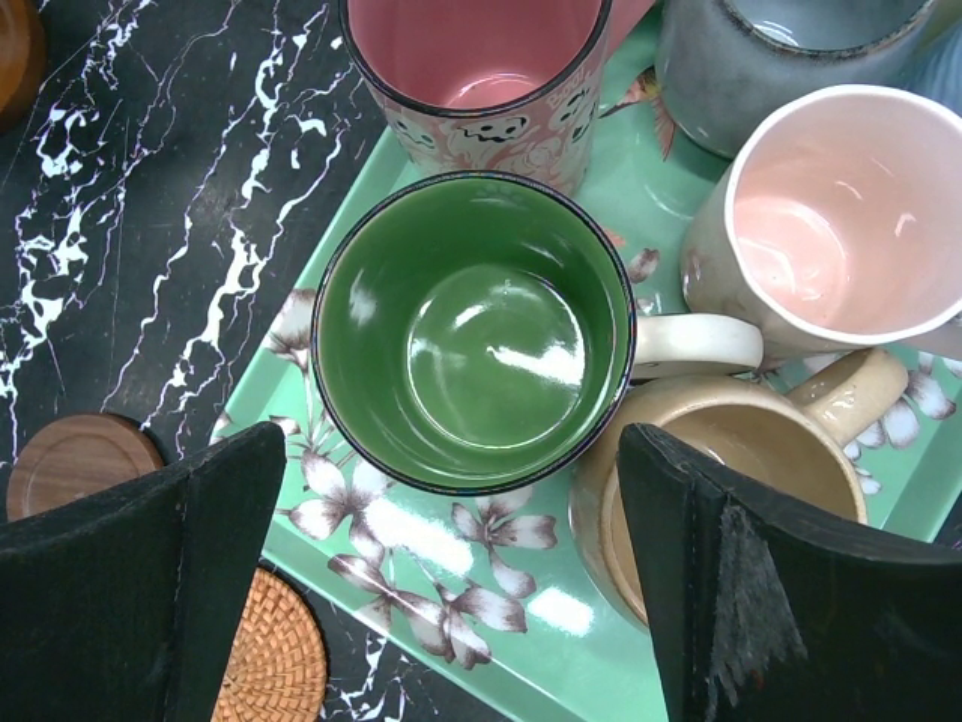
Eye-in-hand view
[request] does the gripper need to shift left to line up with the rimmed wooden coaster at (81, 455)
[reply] yes
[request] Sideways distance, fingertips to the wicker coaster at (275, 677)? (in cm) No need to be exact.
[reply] 9 cm to the left
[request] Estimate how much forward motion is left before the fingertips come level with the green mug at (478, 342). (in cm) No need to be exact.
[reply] 11 cm
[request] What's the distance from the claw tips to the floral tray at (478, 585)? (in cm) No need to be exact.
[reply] 16 cm
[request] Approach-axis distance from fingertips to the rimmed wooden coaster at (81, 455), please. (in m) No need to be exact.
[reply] 0.08 m
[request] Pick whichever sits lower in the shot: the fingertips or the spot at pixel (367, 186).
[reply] the fingertips
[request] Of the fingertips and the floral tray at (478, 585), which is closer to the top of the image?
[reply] the fingertips
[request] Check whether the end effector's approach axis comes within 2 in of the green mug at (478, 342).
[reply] no
